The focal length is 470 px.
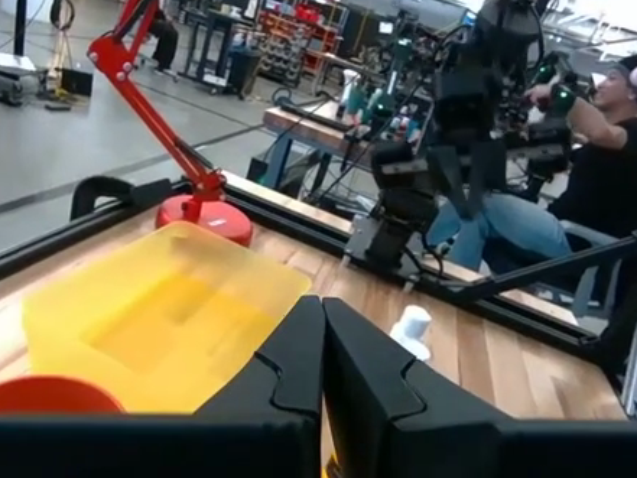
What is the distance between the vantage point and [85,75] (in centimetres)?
386.1

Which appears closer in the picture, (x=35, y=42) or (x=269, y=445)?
(x=269, y=445)

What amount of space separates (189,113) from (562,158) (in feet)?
13.78

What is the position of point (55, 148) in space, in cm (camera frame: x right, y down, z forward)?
(-171.3, -59.4, 290.3)

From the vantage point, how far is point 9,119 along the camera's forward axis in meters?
3.05

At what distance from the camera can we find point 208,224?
2.203 feet

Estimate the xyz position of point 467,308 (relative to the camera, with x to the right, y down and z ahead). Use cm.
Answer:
(23.4, 11.1, 76.7)

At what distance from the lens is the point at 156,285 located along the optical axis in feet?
1.78

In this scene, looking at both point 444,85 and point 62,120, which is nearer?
point 444,85

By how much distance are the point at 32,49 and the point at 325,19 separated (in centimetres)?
270.0

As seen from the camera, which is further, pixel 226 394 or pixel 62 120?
pixel 62 120

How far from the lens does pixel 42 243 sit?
0.52 meters

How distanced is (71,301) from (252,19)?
15.416 ft

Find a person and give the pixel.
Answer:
(620,140)

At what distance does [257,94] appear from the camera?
5.06 metres

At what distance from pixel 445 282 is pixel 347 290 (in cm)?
18.5

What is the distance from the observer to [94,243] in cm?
57.9

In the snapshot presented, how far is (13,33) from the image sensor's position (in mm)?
3568
